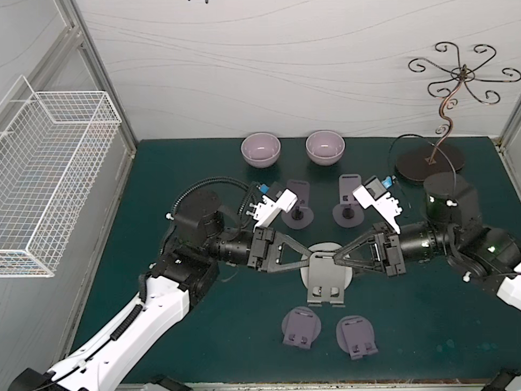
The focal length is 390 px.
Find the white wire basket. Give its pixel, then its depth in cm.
(15, 197), 70.4 cm
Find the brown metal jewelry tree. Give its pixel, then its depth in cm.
(435, 160), 116.6 cm
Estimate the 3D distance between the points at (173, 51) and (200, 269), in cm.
66.3
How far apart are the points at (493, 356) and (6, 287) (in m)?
0.98
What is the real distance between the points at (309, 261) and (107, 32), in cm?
79.4
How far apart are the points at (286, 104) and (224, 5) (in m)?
0.33
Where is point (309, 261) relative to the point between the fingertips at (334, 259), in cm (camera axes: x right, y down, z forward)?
-3.9, 0.3, -0.4
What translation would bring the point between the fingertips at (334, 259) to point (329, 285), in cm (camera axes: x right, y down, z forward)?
-0.8, 4.2, 0.2
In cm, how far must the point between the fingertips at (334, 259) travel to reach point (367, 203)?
10.5
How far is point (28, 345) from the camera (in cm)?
79.3
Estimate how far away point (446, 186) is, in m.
0.56
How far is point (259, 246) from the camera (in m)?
0.60
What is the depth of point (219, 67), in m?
1.07
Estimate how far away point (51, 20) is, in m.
0.89
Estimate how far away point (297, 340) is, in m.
0.84
